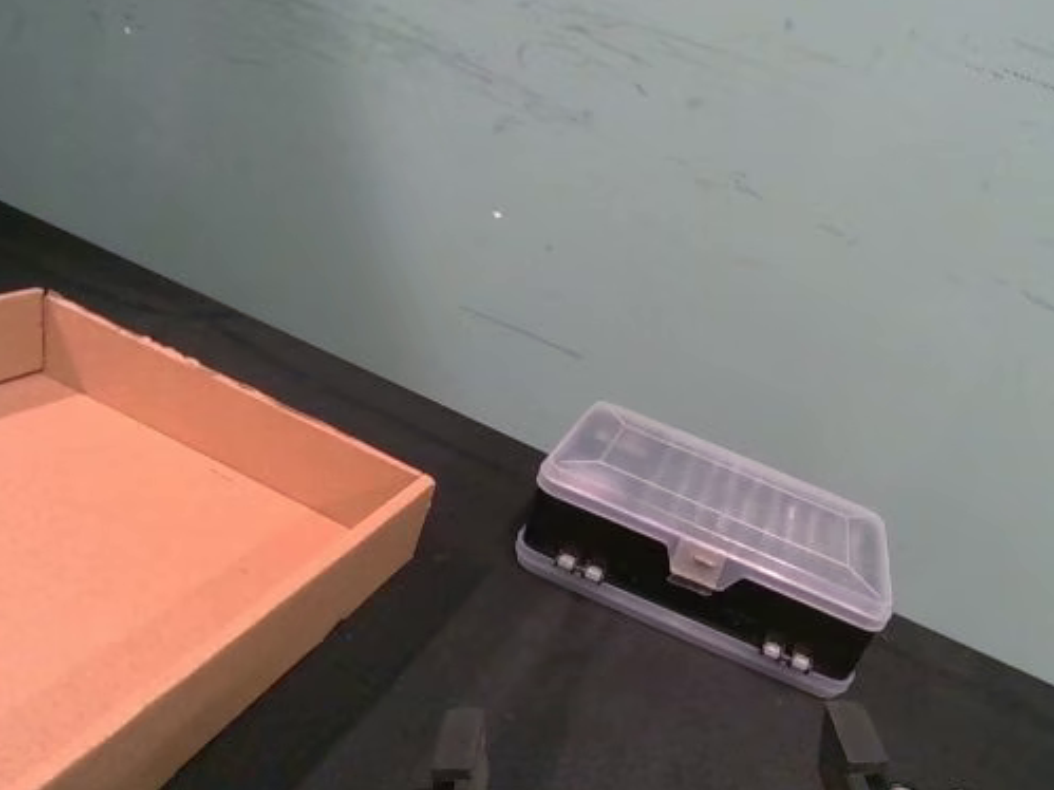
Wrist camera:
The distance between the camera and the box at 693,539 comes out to 0.34 metres.
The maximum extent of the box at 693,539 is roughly 0.15 metres.
